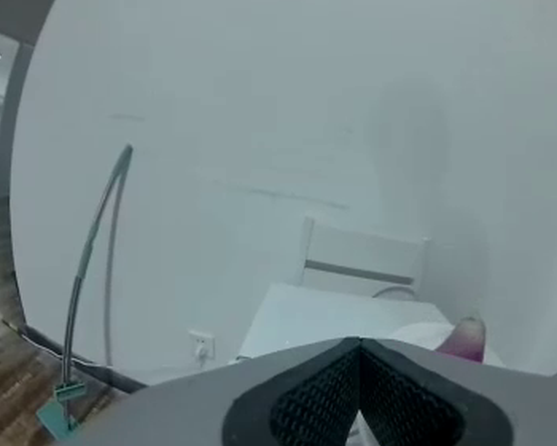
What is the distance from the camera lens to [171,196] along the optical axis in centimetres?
68.4

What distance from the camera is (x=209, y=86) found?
620 mm

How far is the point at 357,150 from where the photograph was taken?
576 millimetres

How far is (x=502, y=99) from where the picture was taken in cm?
46.6

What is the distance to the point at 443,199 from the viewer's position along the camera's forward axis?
0.549m

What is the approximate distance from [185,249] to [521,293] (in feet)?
3.630

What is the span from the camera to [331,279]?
0.615m

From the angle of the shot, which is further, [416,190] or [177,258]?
[177,258]

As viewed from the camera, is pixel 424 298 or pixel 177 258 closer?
pixel 424 298

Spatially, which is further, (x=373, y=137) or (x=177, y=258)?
(x=177, y=258)

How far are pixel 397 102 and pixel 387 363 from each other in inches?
25.44

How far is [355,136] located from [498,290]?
68.7 cm

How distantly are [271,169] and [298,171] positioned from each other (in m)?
0.070

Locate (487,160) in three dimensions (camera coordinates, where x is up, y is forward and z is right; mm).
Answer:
(191, 505, 588)

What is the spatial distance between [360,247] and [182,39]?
77.8cm

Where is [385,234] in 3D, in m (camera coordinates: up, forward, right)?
(-0.033, 0.589, 0.280)

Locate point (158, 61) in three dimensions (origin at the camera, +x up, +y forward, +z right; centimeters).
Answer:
(45.6, 63.6, -37.7)

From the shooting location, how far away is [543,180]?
1.535 ft

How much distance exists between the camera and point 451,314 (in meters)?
0.590

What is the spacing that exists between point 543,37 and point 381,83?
28.56 inches

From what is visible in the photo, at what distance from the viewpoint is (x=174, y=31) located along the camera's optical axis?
2.016 feet
